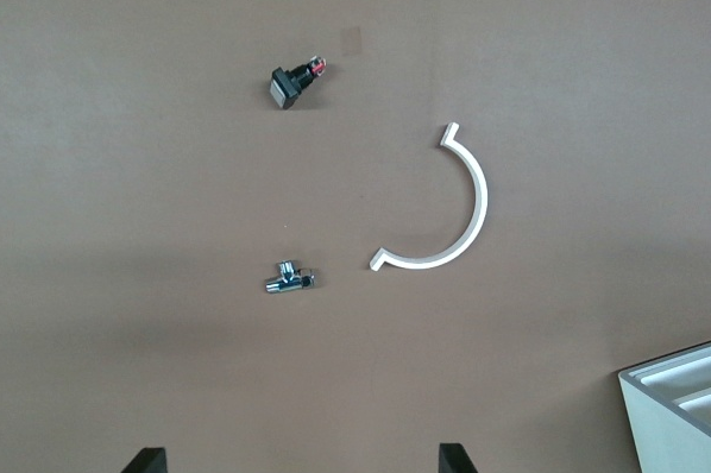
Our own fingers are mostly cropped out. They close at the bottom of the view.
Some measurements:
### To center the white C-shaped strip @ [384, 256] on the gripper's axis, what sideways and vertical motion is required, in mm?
right by 71, then up by 59

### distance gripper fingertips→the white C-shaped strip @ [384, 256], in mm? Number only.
414

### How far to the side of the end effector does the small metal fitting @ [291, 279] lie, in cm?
left by 4.2

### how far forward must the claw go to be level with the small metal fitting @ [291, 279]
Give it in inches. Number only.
16.0

